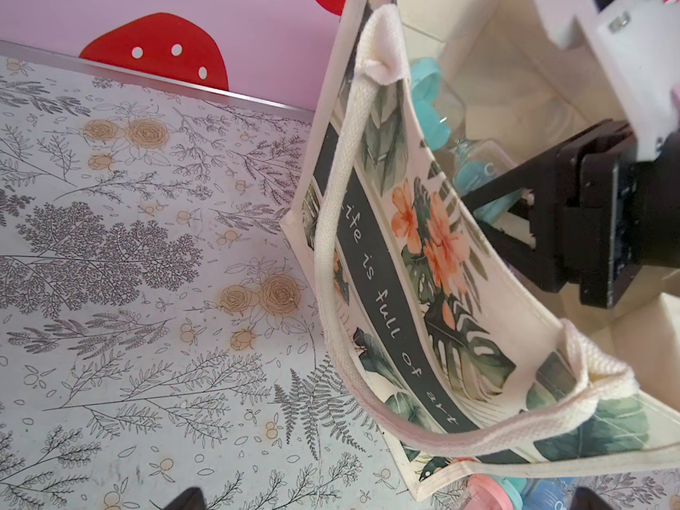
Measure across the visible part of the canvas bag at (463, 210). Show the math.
True size: about 28.4 cm
Opposite edges: (345, 5), (613, 471)
Size in the image = sqrt((613 - 345)^2 + (471 - 5)^2) = 538 px
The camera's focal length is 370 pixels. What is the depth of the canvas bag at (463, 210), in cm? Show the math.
Depth = focal length * true size / size in the image = 370 * 28.4 / 538 = 19.5 cm
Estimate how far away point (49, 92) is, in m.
0.378
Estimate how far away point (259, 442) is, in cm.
30.7
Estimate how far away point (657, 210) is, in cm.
15.4
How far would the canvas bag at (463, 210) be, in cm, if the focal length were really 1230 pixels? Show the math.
Depth = focal length * true size / size in the image = 1230 * 28.4 / 538 = 64.9 cm
